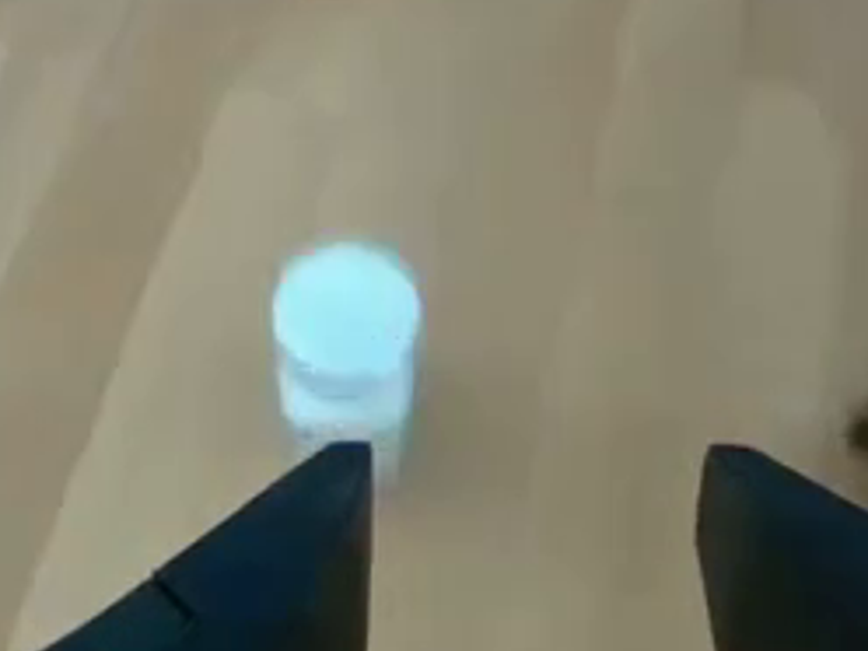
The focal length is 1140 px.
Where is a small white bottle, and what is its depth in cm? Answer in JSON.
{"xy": [344, 299], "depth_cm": 30.2}
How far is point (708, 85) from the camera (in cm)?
44.3
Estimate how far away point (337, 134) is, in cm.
42.0
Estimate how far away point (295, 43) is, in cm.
43.5
